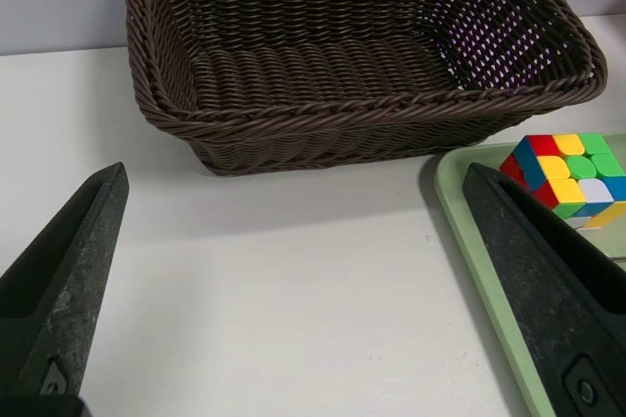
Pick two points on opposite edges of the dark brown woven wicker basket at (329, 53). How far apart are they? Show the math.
Real size ≈ 29.7 cm
Opposite edges: (130, 57), (602, 57)
Apparent size = 602 - 130 = 472 px
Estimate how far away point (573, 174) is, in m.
0.287
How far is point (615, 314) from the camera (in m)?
0.074
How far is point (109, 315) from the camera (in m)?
0.287
